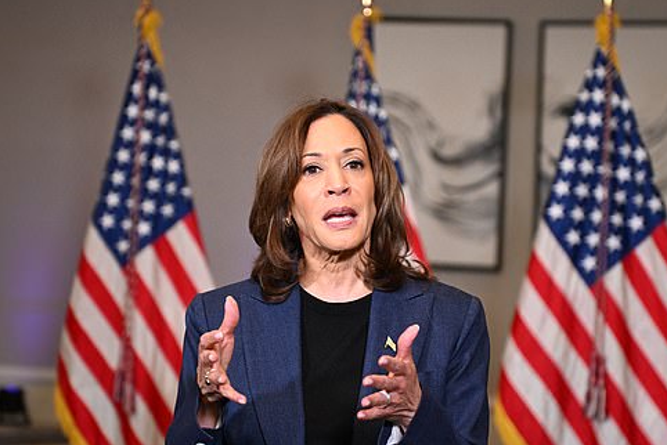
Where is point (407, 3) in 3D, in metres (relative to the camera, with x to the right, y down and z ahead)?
(0.40, -1.19, 6.46)

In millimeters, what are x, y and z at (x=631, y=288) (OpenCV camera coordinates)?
(994, 219, 3938)

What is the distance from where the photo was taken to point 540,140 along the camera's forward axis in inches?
247

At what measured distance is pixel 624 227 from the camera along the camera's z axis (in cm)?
399

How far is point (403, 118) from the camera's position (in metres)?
6.41

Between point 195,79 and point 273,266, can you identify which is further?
point 195,79

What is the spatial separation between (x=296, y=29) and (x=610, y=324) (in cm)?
322

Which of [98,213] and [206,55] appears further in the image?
[206,55]

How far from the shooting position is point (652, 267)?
3.93 metres

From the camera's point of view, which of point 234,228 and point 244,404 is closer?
point 244,404

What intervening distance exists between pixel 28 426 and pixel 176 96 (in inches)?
81.4

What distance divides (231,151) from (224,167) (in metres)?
0.10

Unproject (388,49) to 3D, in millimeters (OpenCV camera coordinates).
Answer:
(297, -943, 6438)

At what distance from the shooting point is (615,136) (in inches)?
159

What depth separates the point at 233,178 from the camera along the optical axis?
21.7ft

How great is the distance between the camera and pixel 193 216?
434 cm

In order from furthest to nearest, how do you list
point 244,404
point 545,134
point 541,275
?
1. point 545,134
2. point 541,275
3. point 244,404

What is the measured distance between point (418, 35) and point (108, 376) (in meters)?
2.99

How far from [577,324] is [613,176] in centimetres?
52

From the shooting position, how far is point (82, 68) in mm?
6778

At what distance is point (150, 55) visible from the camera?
4400mm

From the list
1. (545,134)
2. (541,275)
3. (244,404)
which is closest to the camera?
(244,404)

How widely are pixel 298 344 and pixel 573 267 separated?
2.21 metres
